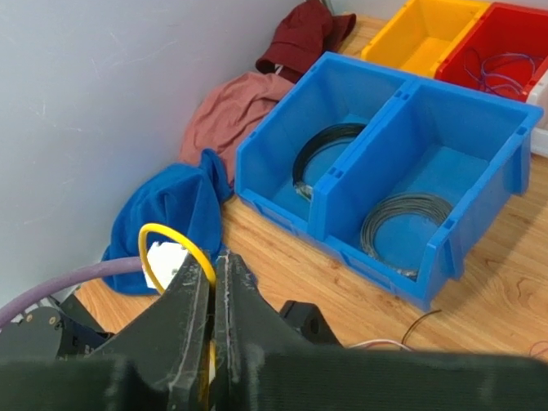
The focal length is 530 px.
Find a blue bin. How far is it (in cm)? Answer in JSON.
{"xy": [444, 147], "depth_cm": 71.2}
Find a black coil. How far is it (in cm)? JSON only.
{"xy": [328, 140], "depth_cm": 80.4}
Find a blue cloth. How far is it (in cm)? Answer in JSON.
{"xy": [180, 198], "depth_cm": 78.9}
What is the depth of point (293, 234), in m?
0.721
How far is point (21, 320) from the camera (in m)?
0.284
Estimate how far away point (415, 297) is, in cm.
56.3
